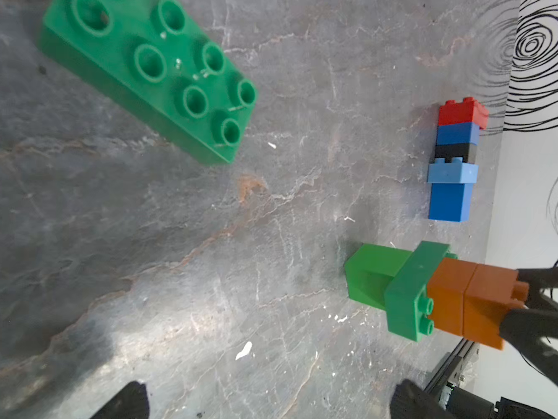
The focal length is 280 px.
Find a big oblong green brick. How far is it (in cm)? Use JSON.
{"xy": [152, 61], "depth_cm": 8.4}
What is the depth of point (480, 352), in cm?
66.1
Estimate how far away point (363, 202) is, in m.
0.220
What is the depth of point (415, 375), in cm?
36.7
